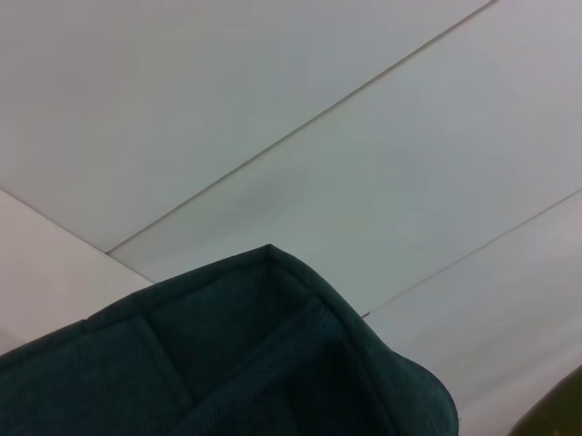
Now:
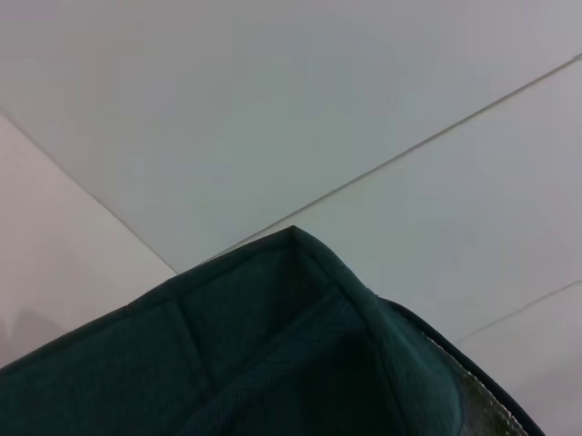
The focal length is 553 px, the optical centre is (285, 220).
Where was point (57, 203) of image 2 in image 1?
out of view
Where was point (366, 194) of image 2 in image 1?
[300, 152]
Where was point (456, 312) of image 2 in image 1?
[409, 261]
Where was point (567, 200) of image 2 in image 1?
[515, 139]
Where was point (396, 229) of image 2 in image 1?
[336, 185]
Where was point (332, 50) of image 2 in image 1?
out of view
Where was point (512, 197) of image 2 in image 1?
[456, 141]
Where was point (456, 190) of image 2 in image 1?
[397, 139]
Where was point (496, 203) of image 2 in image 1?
[440, 148]
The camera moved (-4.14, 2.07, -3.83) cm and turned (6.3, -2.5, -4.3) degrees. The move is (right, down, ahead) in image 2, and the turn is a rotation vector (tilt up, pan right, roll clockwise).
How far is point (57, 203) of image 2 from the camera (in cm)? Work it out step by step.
Match in image 1: out of view, so can't triangulate
Estimated depth ≈ 40.7 cm
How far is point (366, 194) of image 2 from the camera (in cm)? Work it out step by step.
Match in image 1: (300, 152)
Lens distortion: small
Corrected for the turn = (300, 152) rotated by (-6.3, 2.5, 4.3) degrees = (327, 215)
Disparity in x = 327 − 366 = -39 px
Pixels from centre = 327 − 285 = 42 px
Depth = (focal length × move right − pixels from centre × move ahead) / disparity = (553 × (-4.14) − 42 × (-3.83)) / (-39) = (-2289.42 − (-160.86)) / (-39) = -2128.56 / (-39) = 54.6 cm
